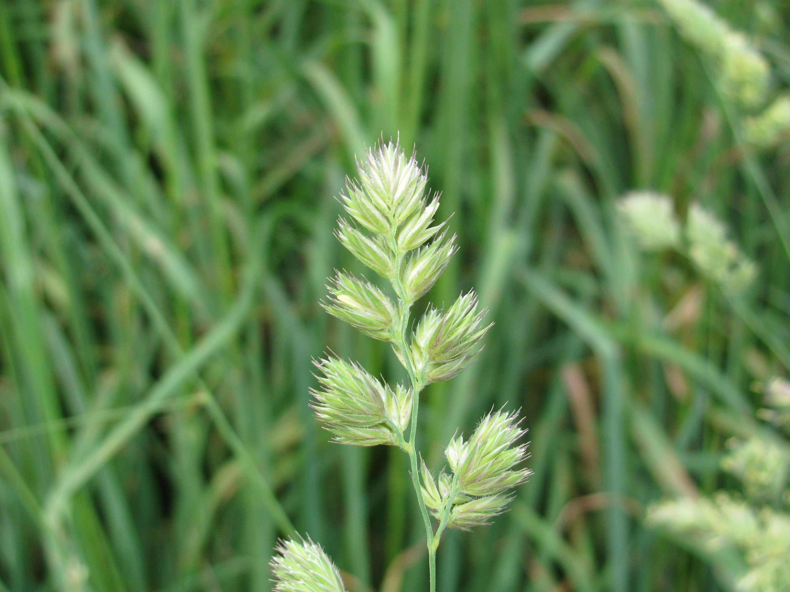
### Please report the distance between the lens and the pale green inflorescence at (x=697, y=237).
0.218 m.

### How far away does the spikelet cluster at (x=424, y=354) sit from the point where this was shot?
Its depth is about 0.124 m.

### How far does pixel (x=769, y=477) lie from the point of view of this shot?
0.195 m.

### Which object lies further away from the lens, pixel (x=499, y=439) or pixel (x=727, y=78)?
I think pixel (x=727, y=78).

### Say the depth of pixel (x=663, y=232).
0.234 m.

